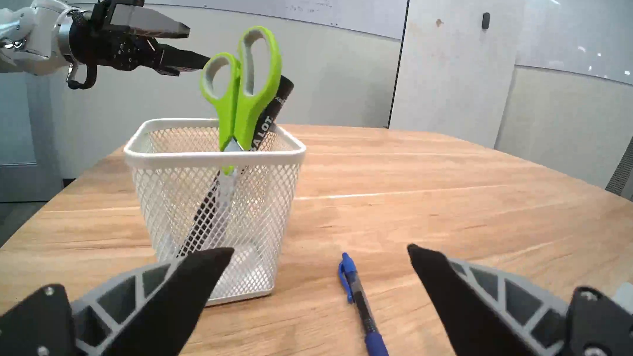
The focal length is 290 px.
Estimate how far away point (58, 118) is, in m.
1.559
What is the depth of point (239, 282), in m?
0.186
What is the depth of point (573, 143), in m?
1.968
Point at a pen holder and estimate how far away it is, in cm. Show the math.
Pixel: (191, 208)
Opposite edges: (140, 205), (288, 218)
Span in the image = sqrt((288 - 140)**2 + (218 - 205)**2) = 149 px
Actual span ~ 8.2 cm
Distance = focal length * actual span / span in the image = 290 * 8.2 / 149 = 16.0 cm
